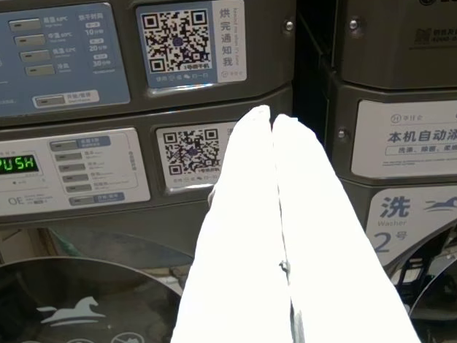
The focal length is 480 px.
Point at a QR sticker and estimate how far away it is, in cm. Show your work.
Position in the image: (177, 30)
Endpoints: (145, 43), (210, 38)
Apparent span = √((210 - 145)² + (43 - 38)²) = 65 px
True span ≈ 6.2 cm
Distance = focal length · true span / apparent span = 480 · 6.2 / 65 = 45.8 cm
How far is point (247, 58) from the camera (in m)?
0.478
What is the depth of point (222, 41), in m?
0.462
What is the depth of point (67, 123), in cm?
49.7
